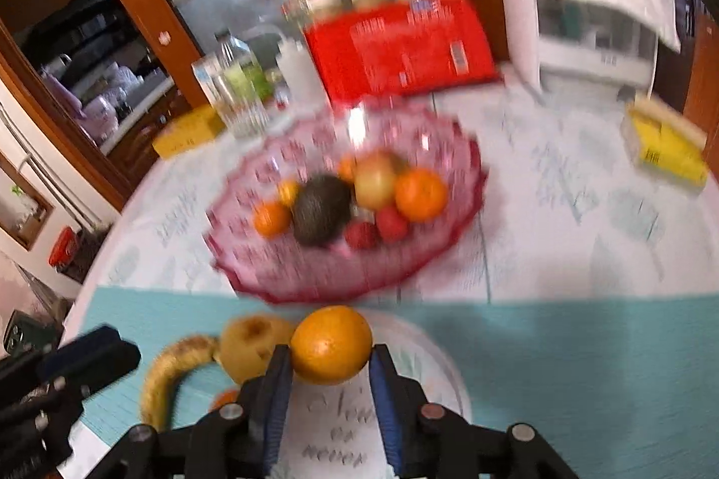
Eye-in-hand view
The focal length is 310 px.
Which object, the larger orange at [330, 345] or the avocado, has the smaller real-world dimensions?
The larger orange.
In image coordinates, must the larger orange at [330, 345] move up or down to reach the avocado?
Up.
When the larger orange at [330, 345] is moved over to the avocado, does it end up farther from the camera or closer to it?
Farther.
